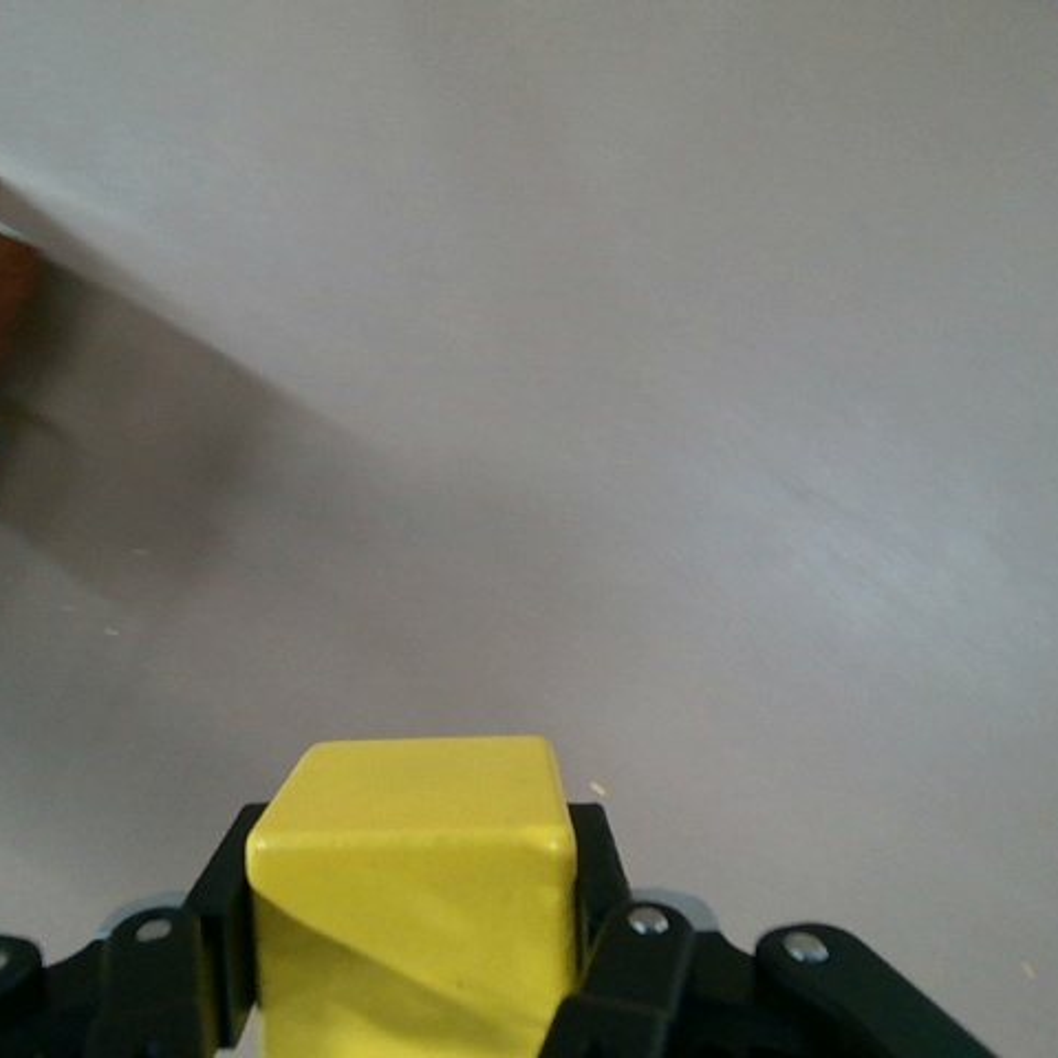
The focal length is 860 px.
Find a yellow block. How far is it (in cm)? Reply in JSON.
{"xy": [415, 884], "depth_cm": 12.5}
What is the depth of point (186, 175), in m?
0.517
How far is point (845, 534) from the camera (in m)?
0.464
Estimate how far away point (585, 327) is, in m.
0.482
